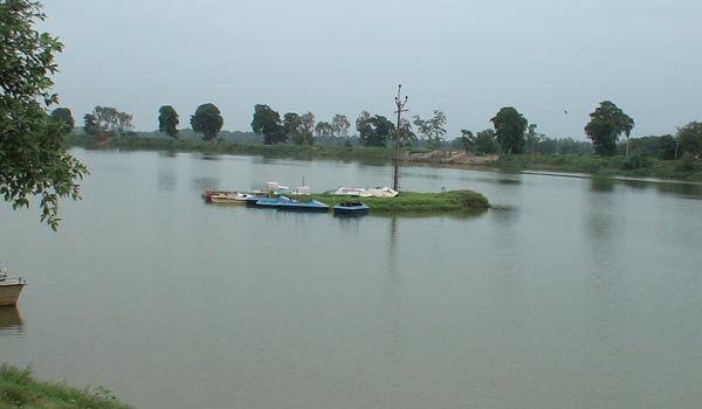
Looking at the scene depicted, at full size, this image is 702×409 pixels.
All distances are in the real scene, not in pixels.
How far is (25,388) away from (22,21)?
3.75 metres

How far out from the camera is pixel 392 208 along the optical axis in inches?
1307

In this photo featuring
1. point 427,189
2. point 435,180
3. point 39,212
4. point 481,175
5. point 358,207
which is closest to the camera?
point 39,212

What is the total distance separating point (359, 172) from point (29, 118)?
60534 mm

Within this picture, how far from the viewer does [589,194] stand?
49.7 m

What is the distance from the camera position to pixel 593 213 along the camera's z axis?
37094 mm

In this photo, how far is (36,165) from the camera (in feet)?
21.8

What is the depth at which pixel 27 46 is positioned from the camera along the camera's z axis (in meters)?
6.64

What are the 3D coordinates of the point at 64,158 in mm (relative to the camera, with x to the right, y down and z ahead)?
(-2913, -471, 7062)

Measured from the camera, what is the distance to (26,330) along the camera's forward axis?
12336 millimetres

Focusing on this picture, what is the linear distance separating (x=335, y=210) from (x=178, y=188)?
13886 millimetres

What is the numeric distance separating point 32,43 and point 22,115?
707 mm

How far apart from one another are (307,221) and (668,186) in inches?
1725

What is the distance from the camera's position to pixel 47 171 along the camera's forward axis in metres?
6.72

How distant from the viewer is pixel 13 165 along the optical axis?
6496 millimetres

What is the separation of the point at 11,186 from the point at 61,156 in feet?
1.84

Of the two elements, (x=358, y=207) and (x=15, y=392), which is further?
(x=358, y=207)

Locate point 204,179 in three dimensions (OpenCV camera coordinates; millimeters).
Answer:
(-10514, -1801, 49656)

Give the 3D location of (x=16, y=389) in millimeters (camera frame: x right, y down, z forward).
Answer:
(-3368, 1870, 6992)

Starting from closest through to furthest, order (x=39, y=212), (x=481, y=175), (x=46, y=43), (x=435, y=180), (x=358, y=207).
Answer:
(x=46, y=43) < (x=39, y=212) < (x=358, y=207) < (x=435, y=180) < (x=481, y=175)

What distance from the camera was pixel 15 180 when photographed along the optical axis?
6762 mm

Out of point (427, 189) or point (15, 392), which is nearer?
point (15, 392)
